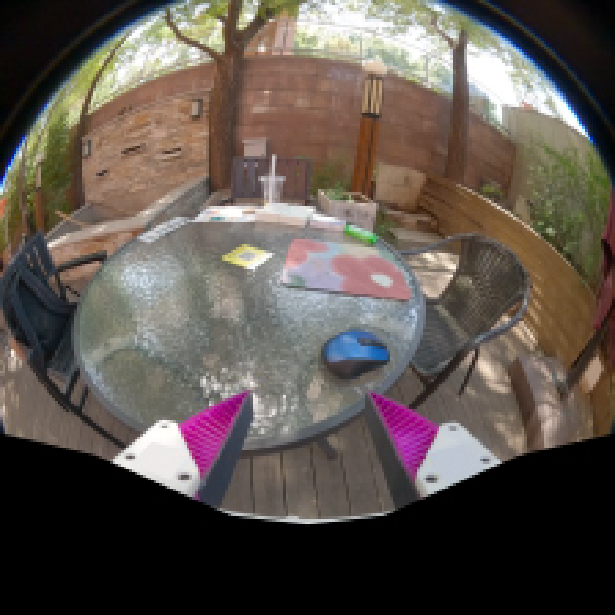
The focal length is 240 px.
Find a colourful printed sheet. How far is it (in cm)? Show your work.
Location: (311, 264)
Endpoints: (286, 260), (403, 276)
Span in pixels = √((403 − 286)² + (276 − 260)²) = 118 px
Actual span ≈ 25.6 cm
Distance = focal length × actual span / span in pixels = 240 × 25.6 / 118 = 52.1 cm
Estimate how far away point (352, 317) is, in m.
0.385
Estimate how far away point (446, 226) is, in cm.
281.3
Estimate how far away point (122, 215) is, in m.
2.767
